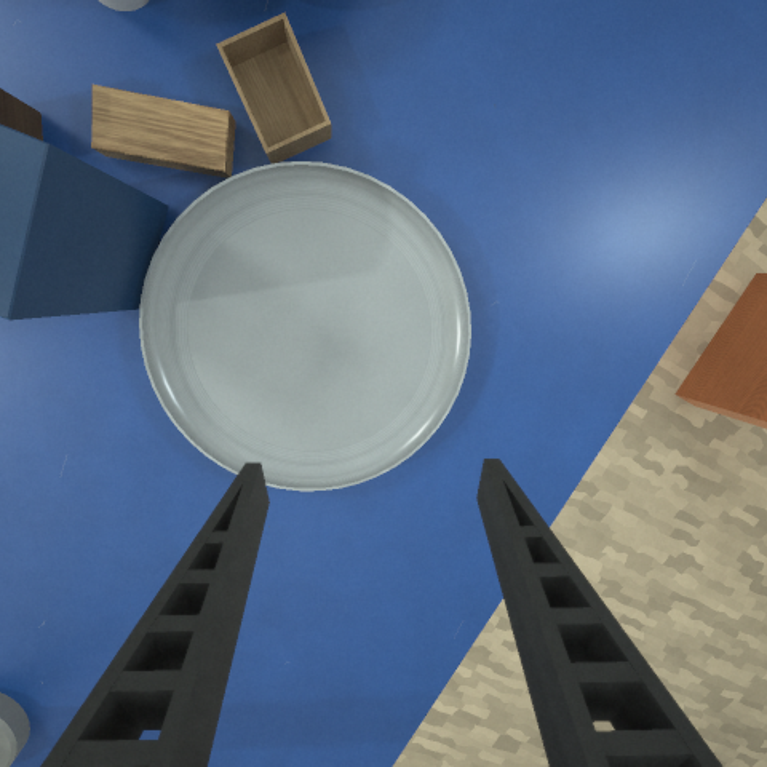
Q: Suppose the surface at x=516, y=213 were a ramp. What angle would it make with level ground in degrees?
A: 0 degrees
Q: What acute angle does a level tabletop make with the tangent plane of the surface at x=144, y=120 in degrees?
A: 0 degrees
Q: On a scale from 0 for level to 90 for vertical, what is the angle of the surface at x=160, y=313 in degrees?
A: 29 degrees
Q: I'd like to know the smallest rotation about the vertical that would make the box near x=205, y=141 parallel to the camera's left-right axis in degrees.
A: 9 degrees
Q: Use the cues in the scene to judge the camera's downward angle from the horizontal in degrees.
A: 76 degrees
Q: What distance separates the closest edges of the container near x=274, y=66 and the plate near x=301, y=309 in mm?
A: 5 millimeters
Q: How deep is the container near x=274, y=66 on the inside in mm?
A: 26 millimeters
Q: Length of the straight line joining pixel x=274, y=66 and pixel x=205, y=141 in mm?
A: 76 millimeters
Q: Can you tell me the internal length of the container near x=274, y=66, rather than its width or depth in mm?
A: 65 millimeters
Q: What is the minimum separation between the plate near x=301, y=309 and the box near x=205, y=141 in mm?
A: 5 millimeters
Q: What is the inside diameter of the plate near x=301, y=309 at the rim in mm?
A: 252 millimeters
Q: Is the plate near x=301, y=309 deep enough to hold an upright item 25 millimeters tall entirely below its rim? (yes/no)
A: no
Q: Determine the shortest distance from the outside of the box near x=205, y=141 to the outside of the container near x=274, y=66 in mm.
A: 11 millimeters
